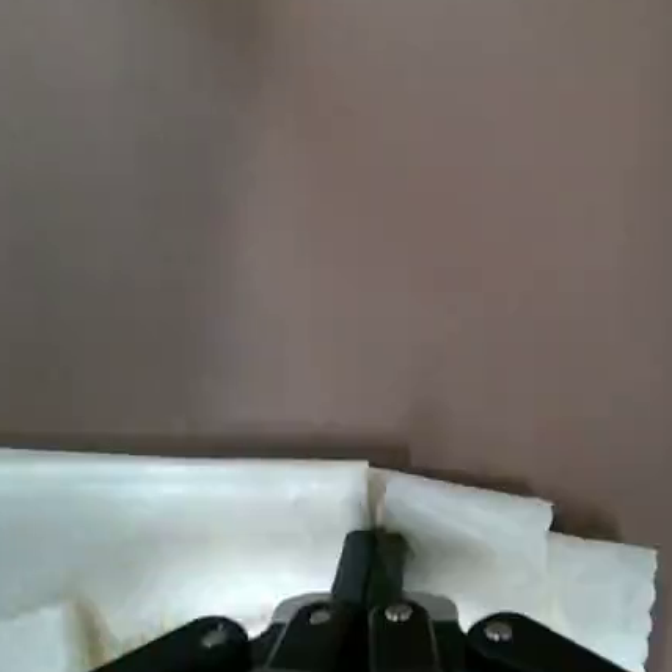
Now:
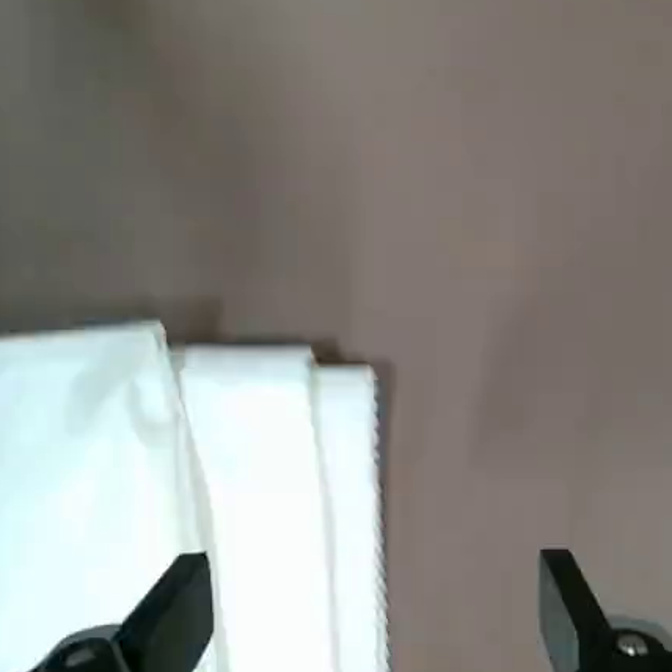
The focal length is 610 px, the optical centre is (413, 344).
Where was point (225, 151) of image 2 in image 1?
[387, 184]
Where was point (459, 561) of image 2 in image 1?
out of view
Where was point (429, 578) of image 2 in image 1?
out of view
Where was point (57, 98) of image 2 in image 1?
[142, 127]
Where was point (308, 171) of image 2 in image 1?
[517, 205]
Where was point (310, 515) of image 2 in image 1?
out of view
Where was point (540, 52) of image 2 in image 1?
out of view
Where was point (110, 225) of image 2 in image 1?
[214, 302]
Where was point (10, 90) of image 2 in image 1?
[78, 122]
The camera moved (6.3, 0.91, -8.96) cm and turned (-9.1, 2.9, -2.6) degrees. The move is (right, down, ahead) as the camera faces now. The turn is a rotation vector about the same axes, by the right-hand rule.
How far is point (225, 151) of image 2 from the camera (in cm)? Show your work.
In image 1: (387, 184)
Lens distortion: small
Corrected for the turn = (387, 184) rotated by (9.1, -2.9, 2.6) degrees = (364, 72)
Shift in x = 364 - 225 = 139 px
Pixels from centre = 364 - 413 = -49 px
Depth = (focal length * move right - pixels from centre * move ahead) / shift = (610 * 6.3 - (-49) * (-8.96)) / 139 = (3843 - 439.04) / 139 = 3403.96 / 139 = 24.5 cm
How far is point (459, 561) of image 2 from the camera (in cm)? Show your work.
In image 1: out of view, so can't triangulate
Estimated depth ≈ 25.0 cm
